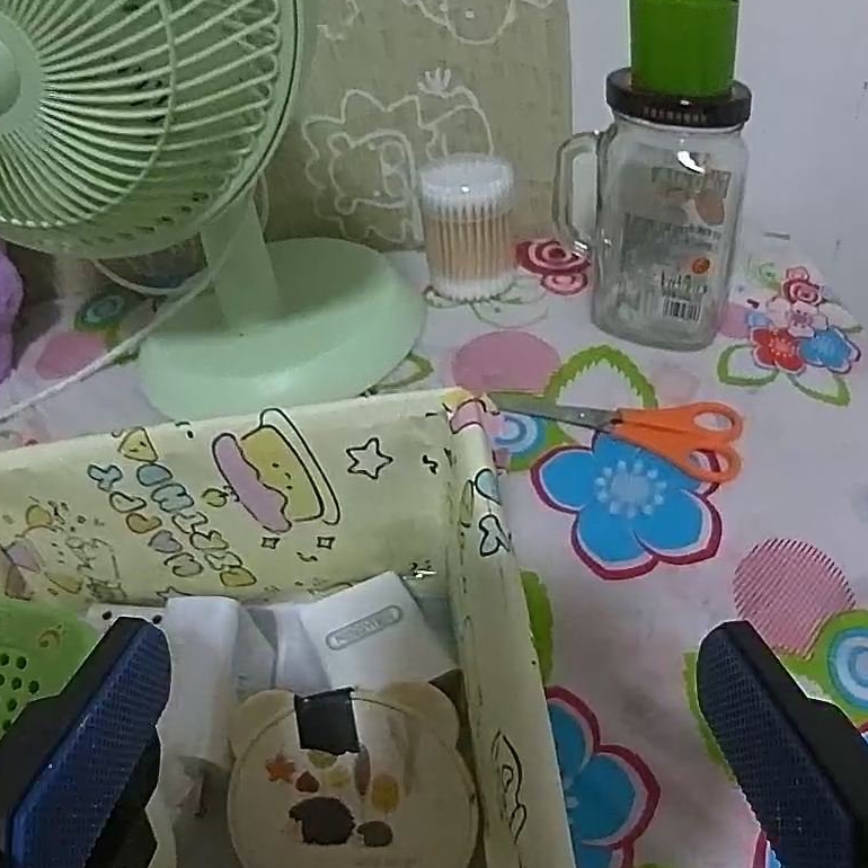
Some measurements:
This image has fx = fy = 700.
If the image is covered over from the top downward, is the patterned round compact at 359,821 hidden before the white charger block at 371,632? Answer: no
Moving the patterned round compact at 359,821 and the cotton-swab jar at 466,191 only sideways so that one eclipses the other as seen from the camera, which does the eclipsing, the patterned round compact at 359,821 or the cotton-swab jar at 466,191? Answer: the patterned round compact
Suppose someone stood far beyond both objects, looking straight back toward the camera. Which would be nearer to them, the patterned round compact at 359,821 or the cotton-swab jar at 466,191? Answer: the cotton-swab jar
